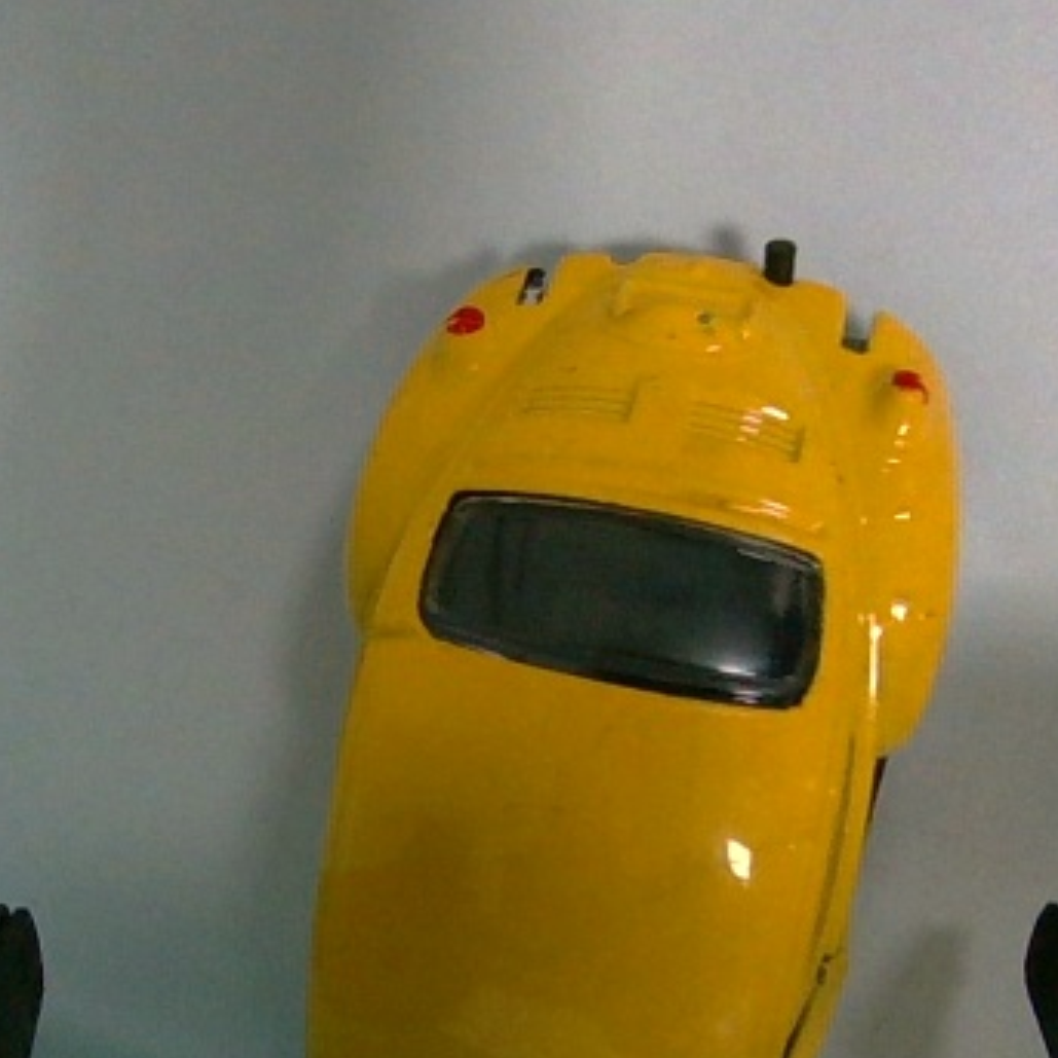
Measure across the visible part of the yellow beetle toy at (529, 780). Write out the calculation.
Actual size ≈ 3.7 cm
Opposite edges: (341, 746), (866, 841)
Size in pixels = √((866 - 341)² + (841 - 746)²) = 534 px
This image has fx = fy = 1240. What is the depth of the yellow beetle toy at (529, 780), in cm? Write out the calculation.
Distance from the camera = focal length × actual size / size in pixels = 1240 × 3.7 / 534 = 8.6 cm
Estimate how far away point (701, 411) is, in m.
0.083
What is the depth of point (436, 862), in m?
0.084
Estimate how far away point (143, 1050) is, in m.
0.146
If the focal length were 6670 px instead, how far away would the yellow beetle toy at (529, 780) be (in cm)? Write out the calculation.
Distance from the camera = focal length × actual size / size in pixels = 6670 × 3.7 / 534 = 46.2 cm
